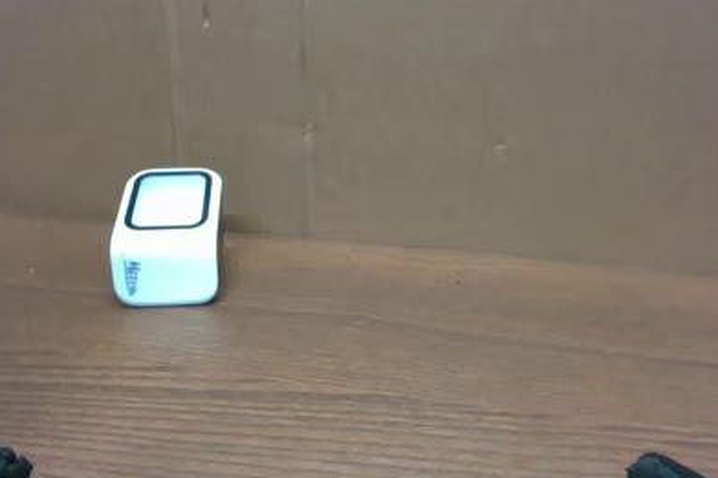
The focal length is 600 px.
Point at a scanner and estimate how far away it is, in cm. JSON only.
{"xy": [167, 239], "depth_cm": 50.0}
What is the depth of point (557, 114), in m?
0.551
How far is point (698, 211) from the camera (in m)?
0.560
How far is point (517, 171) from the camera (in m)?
0.580
